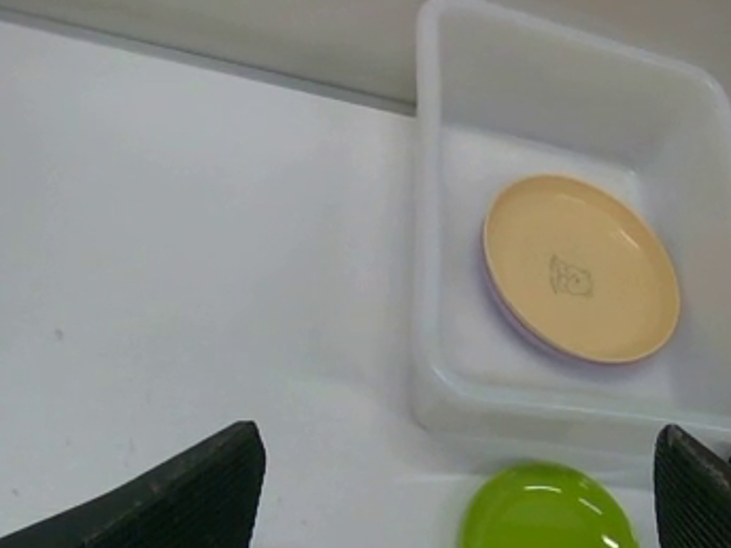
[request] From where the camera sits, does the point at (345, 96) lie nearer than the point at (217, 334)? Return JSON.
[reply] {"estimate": false}
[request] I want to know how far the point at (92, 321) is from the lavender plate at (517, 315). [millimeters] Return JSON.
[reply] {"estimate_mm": 326}
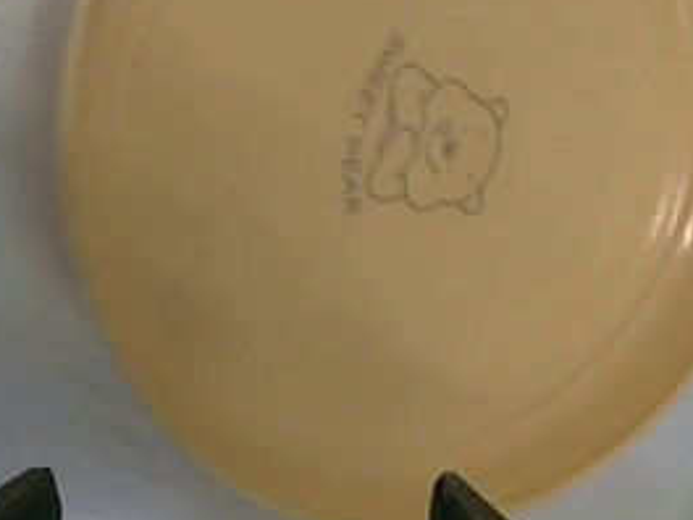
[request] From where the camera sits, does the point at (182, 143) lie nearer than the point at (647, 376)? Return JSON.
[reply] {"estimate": true}
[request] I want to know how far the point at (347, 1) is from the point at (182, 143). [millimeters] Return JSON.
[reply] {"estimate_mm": 51}
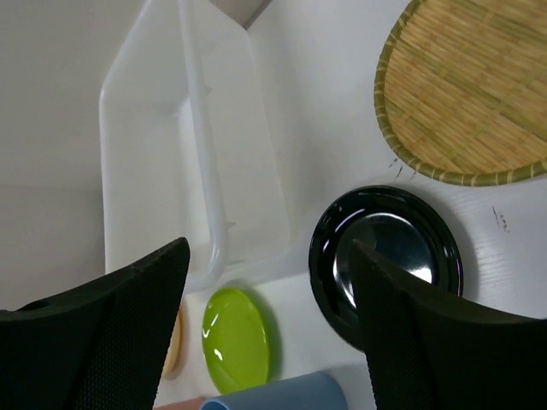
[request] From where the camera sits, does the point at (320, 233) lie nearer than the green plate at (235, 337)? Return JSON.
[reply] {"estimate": true}
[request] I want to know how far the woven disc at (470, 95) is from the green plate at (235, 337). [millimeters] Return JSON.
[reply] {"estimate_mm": 391}
